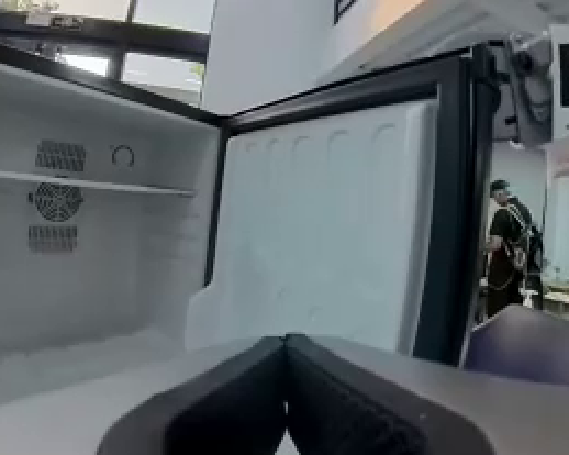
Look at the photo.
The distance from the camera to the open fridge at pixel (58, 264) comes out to 0.6 m.
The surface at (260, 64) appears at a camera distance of 3.3 m.
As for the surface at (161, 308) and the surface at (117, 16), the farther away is the surface at (117, 16).
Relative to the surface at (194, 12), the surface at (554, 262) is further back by 1.5 m.
